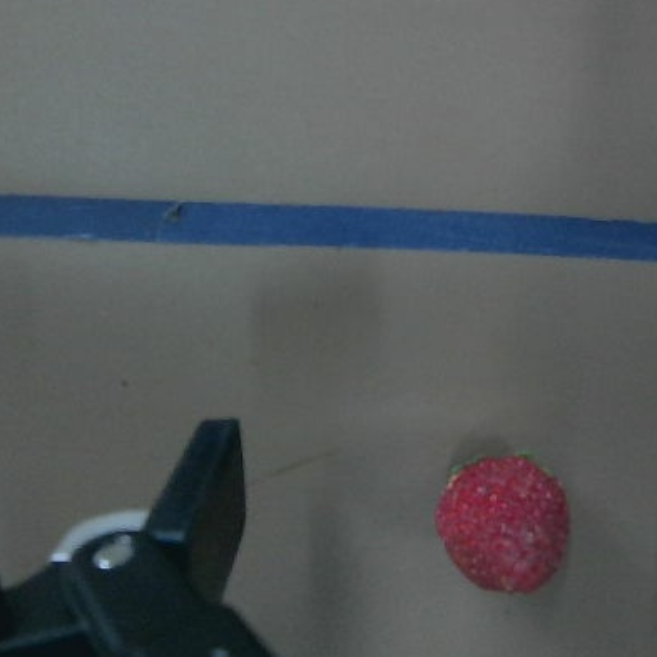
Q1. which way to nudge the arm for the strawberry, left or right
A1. right

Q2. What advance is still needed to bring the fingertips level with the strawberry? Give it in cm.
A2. 1.4

